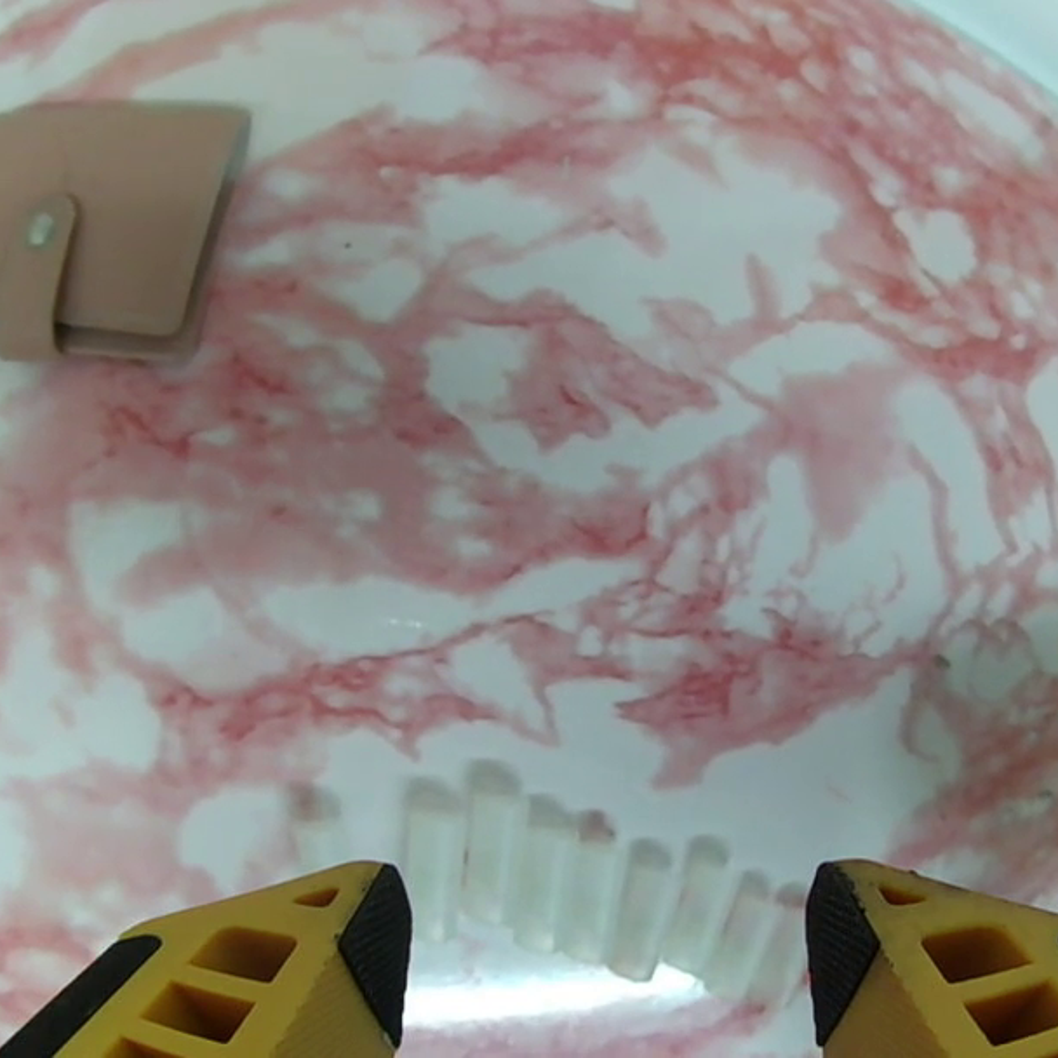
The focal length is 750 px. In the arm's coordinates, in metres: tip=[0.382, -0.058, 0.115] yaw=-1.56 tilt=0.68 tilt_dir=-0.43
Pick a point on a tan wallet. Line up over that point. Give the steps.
Tan wallet: at (80, 211)
Where the gripper would land: (482, 763)
Error right in the picture ≈ -0.127 m
Error up in the picture ≈ 0.143 m
Picture right, in the arm's axes = (cos(yaw), sin(yaw)) = (cos(-1.56), sin(-1.56)) = (0.011, -1.000)
Picture up, in the arm's axes = (-sin(yaw), cos(yaw)) = (1.000, 0.011)
Move = error right · picture right + error up · picture up = -0.127 · (0.011, -1.000) + 0.143 · (1.000, 0.011) = (0.142, 0.129) m
New position = tip + move = (0.382, -0.058) + (0.142, 0.129) = (0.524, 0.071) m
Length of the move = √(0.142² + 0.129²) = 0.192 m
Lined up before moving (within 0.02 m)? 0.192 ≥ 0.02, so no
